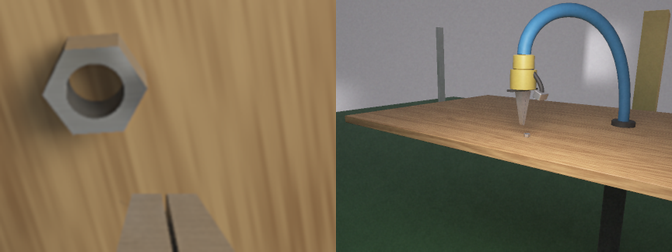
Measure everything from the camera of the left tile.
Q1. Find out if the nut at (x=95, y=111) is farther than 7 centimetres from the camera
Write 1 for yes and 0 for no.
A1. 1

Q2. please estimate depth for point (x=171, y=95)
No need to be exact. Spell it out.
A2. fourteen centimetres

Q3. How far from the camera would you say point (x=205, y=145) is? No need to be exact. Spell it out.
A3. fifteen centimetres

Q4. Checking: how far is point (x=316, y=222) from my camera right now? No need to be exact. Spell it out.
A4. sixteen centimetres

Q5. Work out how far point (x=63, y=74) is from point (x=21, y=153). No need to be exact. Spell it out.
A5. three centimetres

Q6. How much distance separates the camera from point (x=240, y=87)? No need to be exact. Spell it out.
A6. fourteen centimetres

